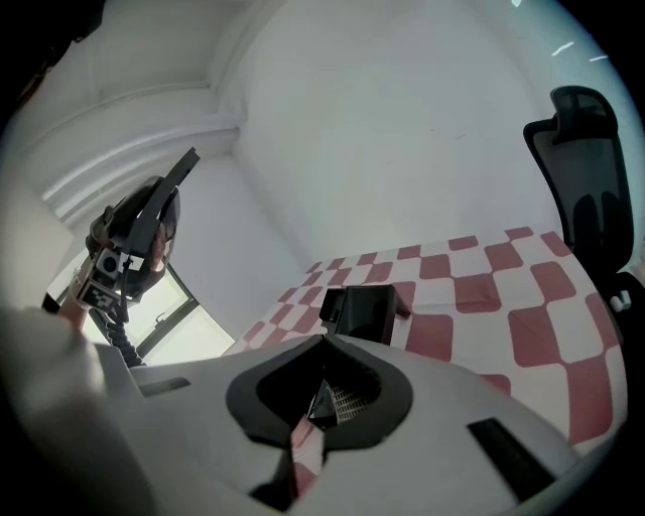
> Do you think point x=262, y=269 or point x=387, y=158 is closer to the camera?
Point x=387, y=158.
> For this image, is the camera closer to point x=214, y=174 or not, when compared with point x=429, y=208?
Nope.
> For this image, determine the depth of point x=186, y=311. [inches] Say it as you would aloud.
Forty-two inches.
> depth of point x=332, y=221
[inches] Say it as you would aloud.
Forty-six inches.
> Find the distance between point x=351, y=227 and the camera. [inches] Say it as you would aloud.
Forty-four inches.
